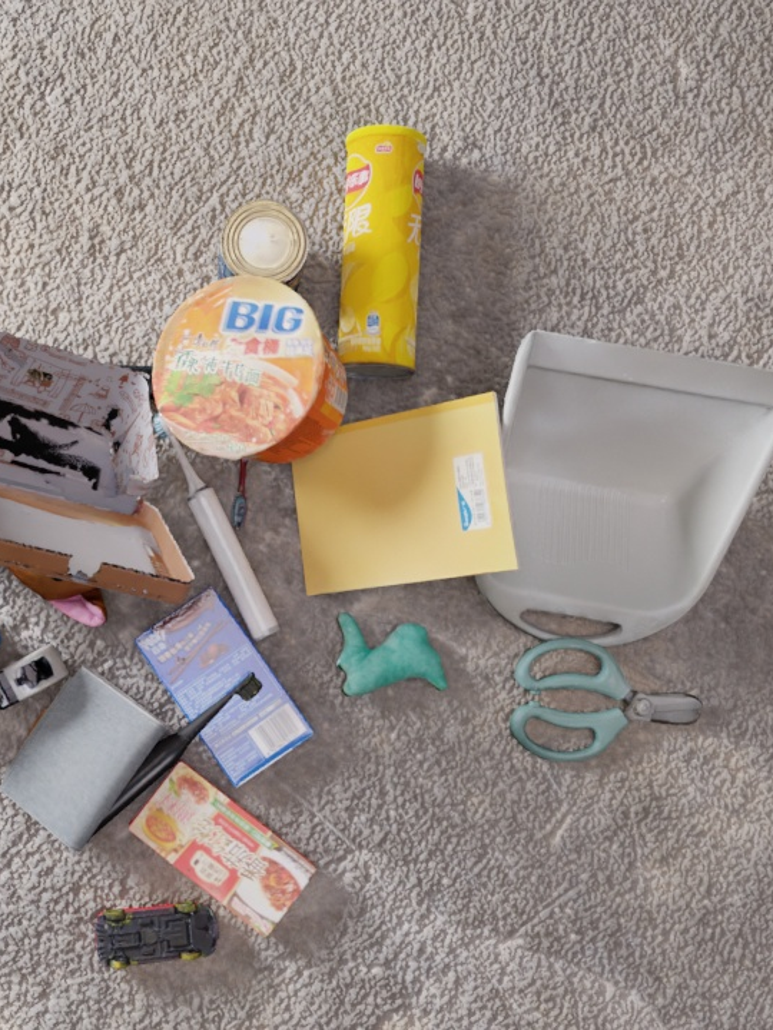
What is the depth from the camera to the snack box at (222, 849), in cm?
113.8
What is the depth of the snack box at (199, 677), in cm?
114.7
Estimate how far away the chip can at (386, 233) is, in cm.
115.7
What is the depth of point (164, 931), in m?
1.112
